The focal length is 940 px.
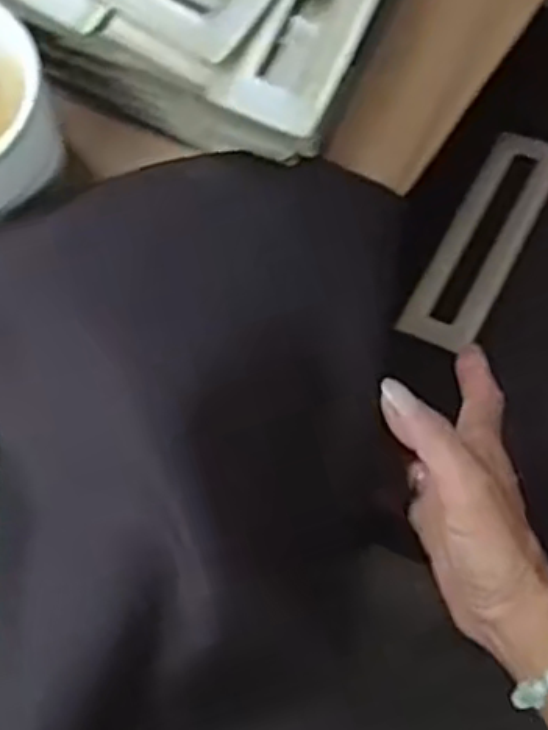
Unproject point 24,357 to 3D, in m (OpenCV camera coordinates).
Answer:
(-0.093, -0.002, 0.357)

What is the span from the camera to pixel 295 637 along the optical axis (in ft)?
1.268

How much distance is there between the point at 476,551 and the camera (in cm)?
36.2

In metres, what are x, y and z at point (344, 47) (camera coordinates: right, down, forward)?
(0.026, -0.114, 0.355)

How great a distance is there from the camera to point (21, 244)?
35.8 cm

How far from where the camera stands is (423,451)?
0.374 metres

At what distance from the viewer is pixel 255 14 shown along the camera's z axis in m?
0.355

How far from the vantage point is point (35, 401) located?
1.167ft

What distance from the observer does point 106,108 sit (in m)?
0.407

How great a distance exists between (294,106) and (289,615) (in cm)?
20.1

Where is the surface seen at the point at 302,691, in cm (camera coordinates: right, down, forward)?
(1.2, 13.7, 38.2)

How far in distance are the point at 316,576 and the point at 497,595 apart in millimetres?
78

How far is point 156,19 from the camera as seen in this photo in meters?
0.358

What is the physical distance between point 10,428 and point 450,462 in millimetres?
169

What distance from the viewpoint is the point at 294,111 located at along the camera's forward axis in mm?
348
